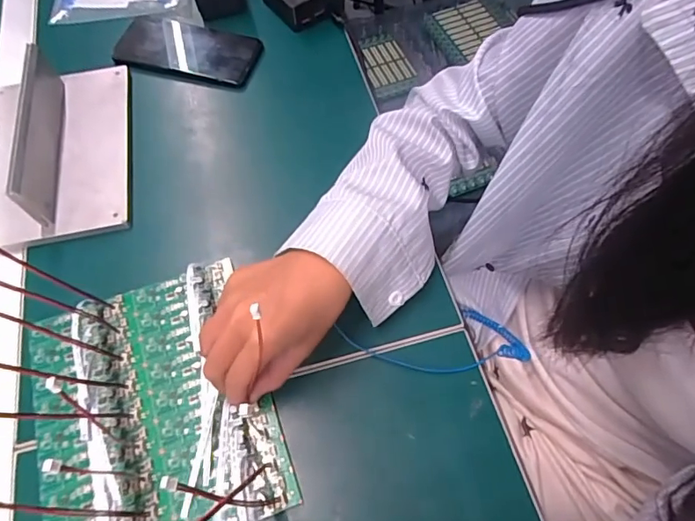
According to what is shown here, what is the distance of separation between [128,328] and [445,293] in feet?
0.84

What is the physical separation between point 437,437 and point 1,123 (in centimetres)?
50.0

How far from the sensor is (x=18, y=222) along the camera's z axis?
0.43m

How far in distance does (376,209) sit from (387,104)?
2.131ft

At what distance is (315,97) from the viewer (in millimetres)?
502

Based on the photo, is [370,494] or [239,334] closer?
[239,334]

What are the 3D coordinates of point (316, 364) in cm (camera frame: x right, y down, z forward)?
(-2.4, 8.0, 38.3)

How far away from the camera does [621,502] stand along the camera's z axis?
42.5 cm

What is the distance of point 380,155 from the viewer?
1.220ft

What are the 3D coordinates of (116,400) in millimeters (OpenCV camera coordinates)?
(-173, 104, 368)

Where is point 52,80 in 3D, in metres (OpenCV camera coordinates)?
(-0.299, -0.183, 0.487)

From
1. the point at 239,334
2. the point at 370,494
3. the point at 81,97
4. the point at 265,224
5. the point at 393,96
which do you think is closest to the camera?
the point at 239,334

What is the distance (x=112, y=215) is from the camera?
0.43 m

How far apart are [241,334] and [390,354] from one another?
13.0 cm

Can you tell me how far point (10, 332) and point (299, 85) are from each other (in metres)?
0.35

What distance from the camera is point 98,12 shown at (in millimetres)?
558

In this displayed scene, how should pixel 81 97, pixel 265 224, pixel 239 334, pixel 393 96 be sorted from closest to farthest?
pixel 239 334
pixel 265 224
pixel 81 97
pixel 393 96

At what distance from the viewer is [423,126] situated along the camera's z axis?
1.267 ft

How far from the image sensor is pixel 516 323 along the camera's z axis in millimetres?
493

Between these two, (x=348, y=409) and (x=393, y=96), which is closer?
(x=348, y=409)

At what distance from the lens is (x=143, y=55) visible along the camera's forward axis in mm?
522

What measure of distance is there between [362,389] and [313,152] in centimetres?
22.8
